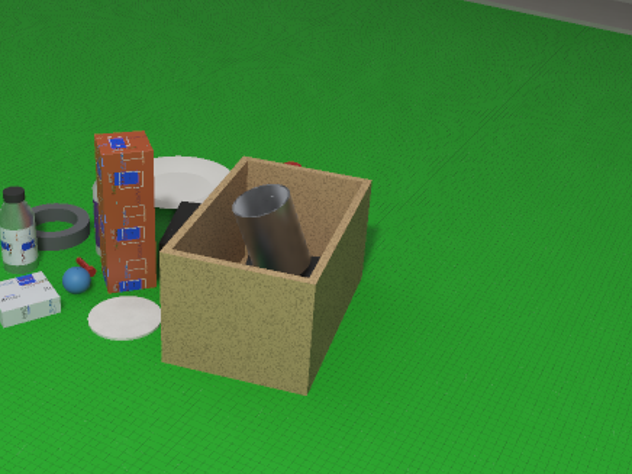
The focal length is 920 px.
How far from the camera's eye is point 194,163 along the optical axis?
1720mm

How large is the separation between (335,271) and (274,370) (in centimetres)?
15.0

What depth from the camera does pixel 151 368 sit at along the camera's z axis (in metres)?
1.215

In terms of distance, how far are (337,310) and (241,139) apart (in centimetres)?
66.9

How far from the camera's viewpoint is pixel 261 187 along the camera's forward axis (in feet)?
4.223

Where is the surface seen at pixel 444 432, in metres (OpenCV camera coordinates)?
(0.159, 0.242, 1.143)

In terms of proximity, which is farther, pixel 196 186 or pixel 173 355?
pixel 196 186

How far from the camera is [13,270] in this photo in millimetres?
1384

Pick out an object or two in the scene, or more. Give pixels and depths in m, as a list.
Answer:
- mug (271, 231): 1.235 m
- box (126, 210): 1.299 m
- ball (76, 280): 1.327 m

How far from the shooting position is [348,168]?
1771 millimetres

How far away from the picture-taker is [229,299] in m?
1.148

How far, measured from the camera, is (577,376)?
1.257m

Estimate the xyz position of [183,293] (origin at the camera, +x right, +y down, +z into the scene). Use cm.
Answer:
(-16.6, 7.1, 116.4)

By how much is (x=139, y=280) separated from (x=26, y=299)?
0.161 metres

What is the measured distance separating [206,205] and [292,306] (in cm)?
21.7

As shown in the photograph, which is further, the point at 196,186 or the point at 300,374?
the point at 196,186

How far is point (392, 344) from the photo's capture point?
1294 mm

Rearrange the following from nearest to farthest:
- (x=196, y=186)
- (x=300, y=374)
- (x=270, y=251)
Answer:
(x=300, y=374) < (x=270, y=251) < (x=196, y=186)
